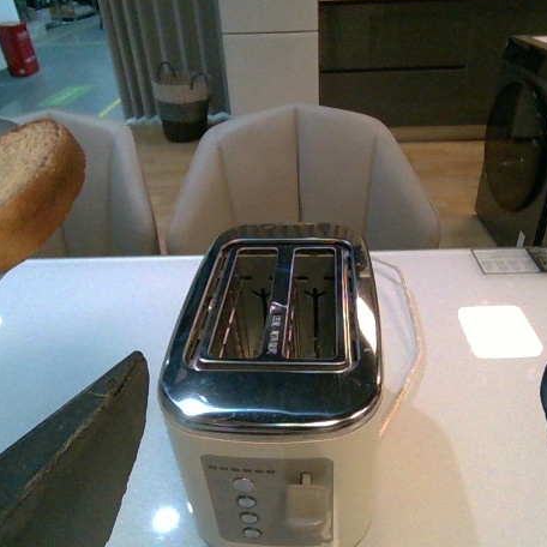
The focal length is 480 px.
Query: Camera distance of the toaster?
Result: 12.2 inches.
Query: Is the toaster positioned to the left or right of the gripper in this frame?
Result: Left.
